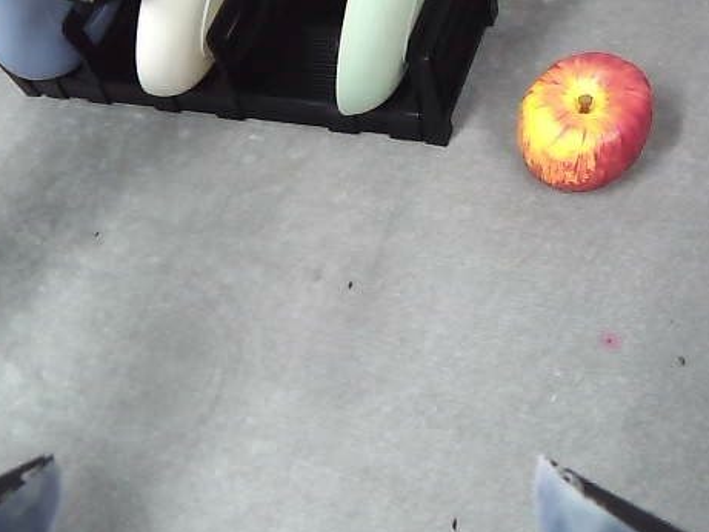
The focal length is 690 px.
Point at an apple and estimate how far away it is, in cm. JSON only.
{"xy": [583, 120], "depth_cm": 37.5}
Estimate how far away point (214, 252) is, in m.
0.494
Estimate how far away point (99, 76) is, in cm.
57.1
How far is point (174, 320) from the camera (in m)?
0.480
